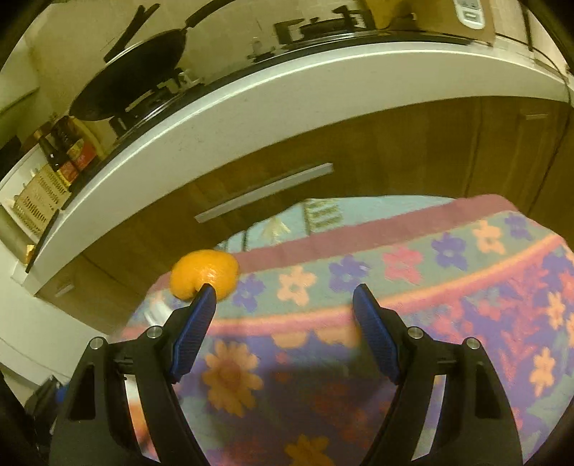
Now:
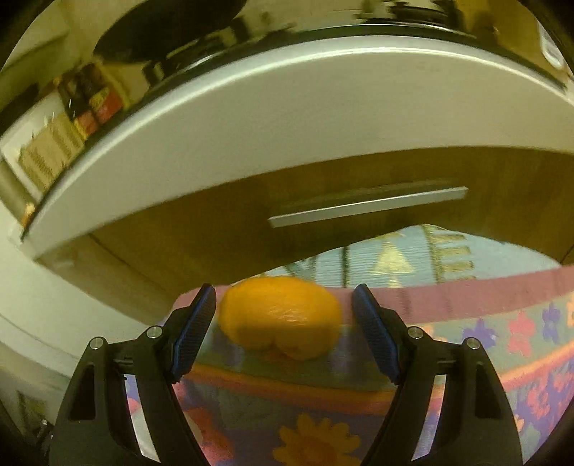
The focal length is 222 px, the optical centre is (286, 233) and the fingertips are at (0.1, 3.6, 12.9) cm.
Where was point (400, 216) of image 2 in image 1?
[284, 197]
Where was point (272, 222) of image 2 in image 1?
[197, 219]
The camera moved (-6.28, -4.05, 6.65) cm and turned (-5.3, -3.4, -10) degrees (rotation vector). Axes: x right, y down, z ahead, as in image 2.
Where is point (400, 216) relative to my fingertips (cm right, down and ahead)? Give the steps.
Same point in image 1: (284, 197)
Lens distortion: too large to triangulate
Depth by eye ≈ 14.1 cm
Right of the camera ≈ 8.0 cm
Down from the camera ≈ -1.2 cm
Offset = (right, down, depth) − fingertips = (8.0, -1.2, 14.1) − (0.1, 3.6, 12.9) = (7.9, -4.8, 1.2) cm
Between the fingers? no
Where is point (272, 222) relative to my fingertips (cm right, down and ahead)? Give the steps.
Same point in image 1: (197, 219)
Lens distortion: too large to triangulate
Depth by eye ≈ 15.0 cm
Right of the camera = (x − centre x) × depth / focal length = (272 − 286) × 15.0 / 222 = -0.9 cm
Down from the camera = (y − centre y) × depth / focal length = (222 − 233) × 15.0 / 222 = -0.7 cm
Offset = (right, down, depth) − fingertips = (-0.9, -0.7, 15.0) − (0.1, 3.6, 12.9) = (-1.0, -4.3, 2.1) cm
Between the fingers? no
